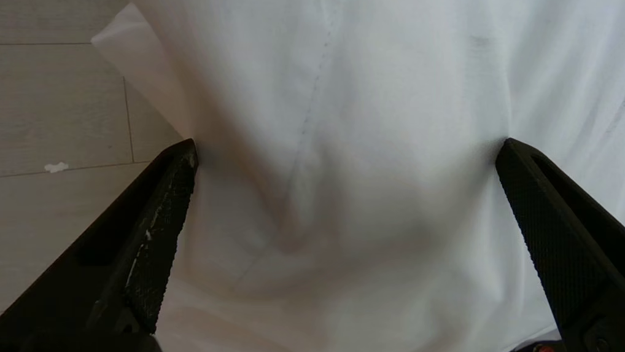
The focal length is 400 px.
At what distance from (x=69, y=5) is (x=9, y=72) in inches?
5.50

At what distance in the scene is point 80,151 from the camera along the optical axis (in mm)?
637

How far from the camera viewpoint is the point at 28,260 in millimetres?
610

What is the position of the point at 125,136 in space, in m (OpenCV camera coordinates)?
(-0.307, -0.065, 0.657)

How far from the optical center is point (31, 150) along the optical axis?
61.6 cm

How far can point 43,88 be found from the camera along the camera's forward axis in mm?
621

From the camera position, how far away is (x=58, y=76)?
0.627m

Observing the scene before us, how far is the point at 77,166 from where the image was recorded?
2.081ft

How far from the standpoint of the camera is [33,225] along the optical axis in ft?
2.015

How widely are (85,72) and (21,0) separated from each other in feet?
0.457

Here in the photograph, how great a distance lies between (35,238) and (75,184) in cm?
9.8

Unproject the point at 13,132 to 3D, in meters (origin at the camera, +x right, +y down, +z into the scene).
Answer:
(-0.459, -0.067, 0.609)

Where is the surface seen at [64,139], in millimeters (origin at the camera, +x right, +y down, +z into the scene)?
(-391, -58, 630)

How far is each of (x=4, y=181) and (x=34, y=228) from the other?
0.084m

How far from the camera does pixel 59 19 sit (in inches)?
24.68

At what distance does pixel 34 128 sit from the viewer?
0.618 meters
